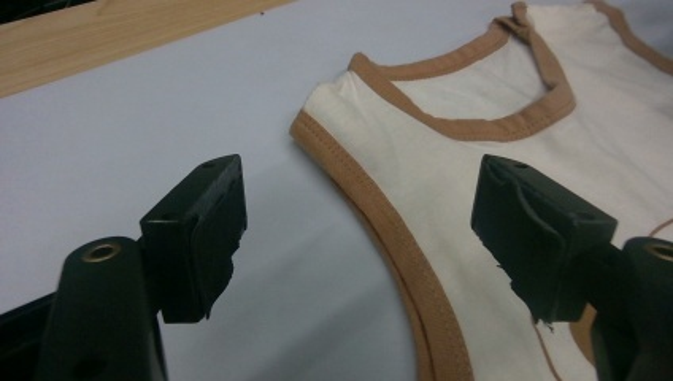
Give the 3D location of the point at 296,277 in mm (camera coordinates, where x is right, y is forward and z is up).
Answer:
(-14, 122, -31)

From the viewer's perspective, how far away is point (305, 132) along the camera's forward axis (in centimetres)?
14.4

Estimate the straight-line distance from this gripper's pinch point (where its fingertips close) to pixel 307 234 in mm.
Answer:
32

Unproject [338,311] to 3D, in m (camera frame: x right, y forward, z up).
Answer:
(0.001, 0.117, -0.041)

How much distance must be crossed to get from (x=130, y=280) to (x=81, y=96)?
14.5 cm

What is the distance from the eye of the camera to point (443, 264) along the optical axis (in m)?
0.128

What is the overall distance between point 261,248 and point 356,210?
39 millimetres

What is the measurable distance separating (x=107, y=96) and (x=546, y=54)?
0.232m

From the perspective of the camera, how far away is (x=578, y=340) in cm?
11.5

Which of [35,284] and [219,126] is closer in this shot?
[35,284]

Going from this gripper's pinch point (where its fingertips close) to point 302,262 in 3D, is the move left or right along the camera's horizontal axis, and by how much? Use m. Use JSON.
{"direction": "left", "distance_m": 0.022}

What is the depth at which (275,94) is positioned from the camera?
0.554 ft

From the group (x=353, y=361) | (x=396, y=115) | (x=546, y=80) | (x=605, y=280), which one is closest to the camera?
(x=605, y=280)

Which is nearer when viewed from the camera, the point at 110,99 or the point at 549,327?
the point at 549,327

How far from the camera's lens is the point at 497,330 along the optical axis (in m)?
0.116

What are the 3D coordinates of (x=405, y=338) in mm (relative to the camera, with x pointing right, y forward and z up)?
(23, 113, -49)

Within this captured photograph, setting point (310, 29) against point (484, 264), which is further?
point (310, 29)

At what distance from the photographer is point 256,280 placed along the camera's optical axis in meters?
0.121

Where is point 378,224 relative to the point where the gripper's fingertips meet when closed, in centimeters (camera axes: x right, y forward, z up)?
(0.6, 2.1, -1.1)

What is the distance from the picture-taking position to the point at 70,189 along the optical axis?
0.443ft

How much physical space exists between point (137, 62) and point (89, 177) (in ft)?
0.232

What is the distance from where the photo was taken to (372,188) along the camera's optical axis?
0.452ft

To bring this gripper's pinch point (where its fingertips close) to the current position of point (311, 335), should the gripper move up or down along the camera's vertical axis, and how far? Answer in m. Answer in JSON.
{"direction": "down", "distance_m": 0.045}

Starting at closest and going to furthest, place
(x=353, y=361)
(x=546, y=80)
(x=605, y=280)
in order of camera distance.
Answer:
(x=605, y=280) < (x=353, y=361) < (x=546, y=80)

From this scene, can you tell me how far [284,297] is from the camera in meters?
0.118

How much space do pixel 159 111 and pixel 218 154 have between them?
39mm

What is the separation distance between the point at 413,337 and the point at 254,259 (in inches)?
2.40
